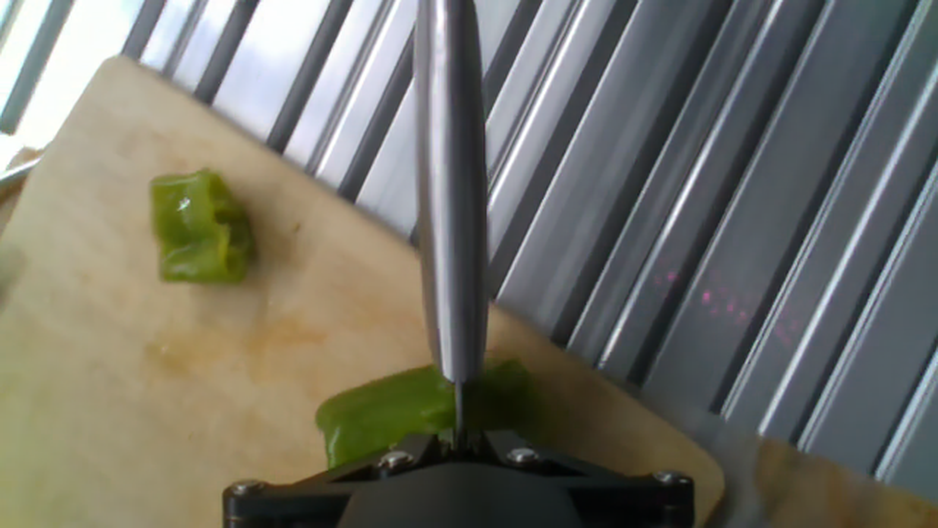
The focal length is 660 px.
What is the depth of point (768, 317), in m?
0.305
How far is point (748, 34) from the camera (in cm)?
30.4
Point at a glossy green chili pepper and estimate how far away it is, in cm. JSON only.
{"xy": [200, 219], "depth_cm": 27.0}
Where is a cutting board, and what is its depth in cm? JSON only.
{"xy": [167, 379], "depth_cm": 29.4}
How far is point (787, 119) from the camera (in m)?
0.304
